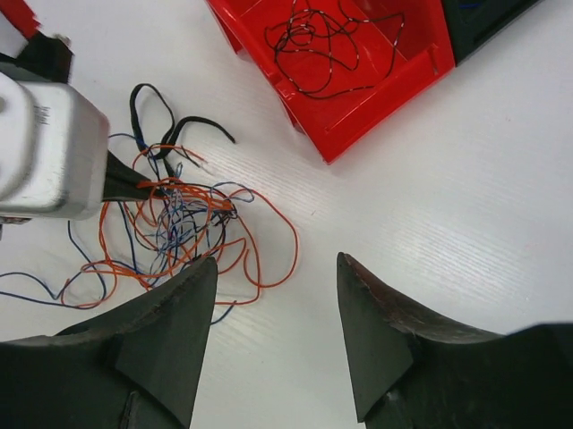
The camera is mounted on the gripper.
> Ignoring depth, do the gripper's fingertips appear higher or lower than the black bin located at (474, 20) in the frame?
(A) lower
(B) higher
(A) lower
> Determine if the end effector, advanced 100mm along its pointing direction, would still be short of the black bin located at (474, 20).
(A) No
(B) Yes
(B) Yes
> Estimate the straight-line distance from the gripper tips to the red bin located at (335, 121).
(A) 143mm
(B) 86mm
(A) 143mm
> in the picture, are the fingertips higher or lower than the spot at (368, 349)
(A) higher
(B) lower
(A) higher
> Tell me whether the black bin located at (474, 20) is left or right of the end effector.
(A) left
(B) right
(B) right
